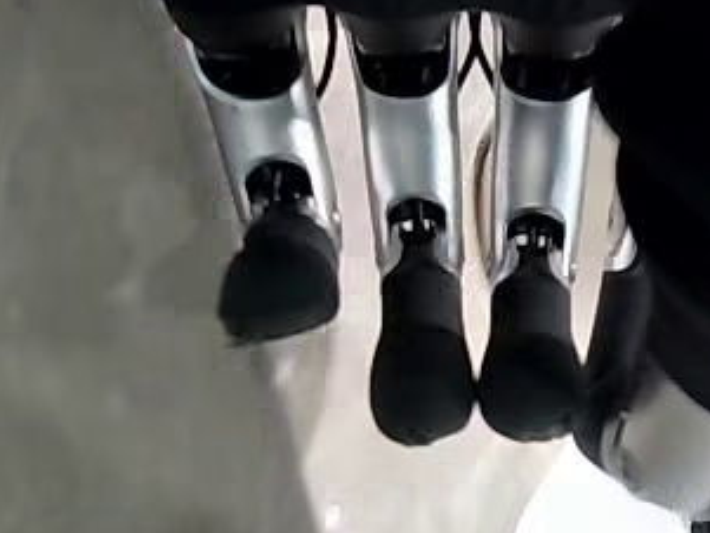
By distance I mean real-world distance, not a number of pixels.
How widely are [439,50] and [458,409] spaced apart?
0.200 ft

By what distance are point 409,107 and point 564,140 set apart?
0.095 feet

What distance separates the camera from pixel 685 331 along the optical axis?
75 millimetres

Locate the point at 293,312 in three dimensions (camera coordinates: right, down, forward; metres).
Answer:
(-0.010, 0.008, 0.129)

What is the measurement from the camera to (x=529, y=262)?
5.53 inches

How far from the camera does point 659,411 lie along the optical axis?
0.312 feet

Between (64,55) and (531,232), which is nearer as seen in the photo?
(531,232)

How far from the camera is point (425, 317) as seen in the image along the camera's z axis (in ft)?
0.440

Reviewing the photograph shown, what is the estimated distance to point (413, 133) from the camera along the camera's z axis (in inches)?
5.60

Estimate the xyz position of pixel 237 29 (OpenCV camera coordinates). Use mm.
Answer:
(-15, -32, 111)

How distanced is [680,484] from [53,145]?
17.3cm

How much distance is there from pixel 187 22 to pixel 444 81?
1.80 inches

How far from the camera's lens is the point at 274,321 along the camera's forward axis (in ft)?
0.426

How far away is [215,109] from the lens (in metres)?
0.132

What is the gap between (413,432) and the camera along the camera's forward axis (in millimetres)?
127

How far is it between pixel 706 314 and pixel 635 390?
0.116 feet

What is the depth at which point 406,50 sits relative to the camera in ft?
0.409

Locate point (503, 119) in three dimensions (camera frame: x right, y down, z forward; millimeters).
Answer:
(28, -28, 141)
